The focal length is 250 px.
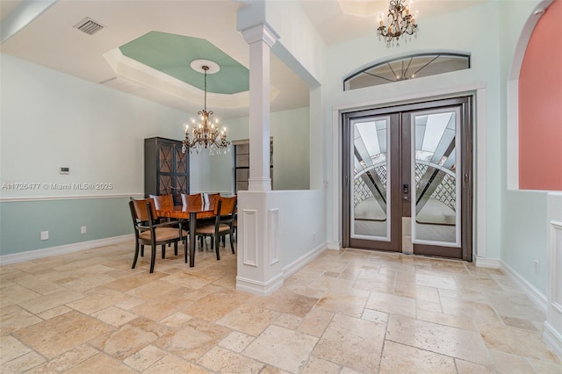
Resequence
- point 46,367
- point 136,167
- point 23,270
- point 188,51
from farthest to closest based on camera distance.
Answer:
point 136,167, point 188,51, point 23,270, point 46,367

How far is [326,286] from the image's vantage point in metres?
2.70

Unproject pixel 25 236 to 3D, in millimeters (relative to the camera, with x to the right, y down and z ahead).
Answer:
(-3813, 739, 3730)

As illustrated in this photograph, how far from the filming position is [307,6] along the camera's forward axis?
3320 millimetres

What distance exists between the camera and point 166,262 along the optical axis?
11.8 ft

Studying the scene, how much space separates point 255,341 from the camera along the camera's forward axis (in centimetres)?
173

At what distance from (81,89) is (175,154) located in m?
1.93

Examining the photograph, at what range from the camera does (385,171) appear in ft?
13.3

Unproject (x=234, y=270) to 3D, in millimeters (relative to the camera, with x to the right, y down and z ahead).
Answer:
(-592, 1077, 3217)

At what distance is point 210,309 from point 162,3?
3.02m

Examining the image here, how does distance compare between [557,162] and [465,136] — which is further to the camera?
[465,136]

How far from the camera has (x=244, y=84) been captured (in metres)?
5.46

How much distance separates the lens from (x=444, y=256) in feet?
12.1

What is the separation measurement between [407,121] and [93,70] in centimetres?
509

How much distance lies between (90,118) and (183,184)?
2161 mm

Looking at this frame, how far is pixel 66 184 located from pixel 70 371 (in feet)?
12.4

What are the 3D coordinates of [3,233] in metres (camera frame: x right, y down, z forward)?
(-3.92, 0.65, 3.54)

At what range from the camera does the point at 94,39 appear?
127 inches

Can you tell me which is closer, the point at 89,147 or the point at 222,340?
the point at 222,340

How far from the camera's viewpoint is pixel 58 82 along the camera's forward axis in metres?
4.10

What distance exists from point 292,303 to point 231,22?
301cm

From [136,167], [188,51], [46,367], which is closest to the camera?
[46,367]

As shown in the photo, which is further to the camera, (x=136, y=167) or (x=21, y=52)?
(x=136, y=167)
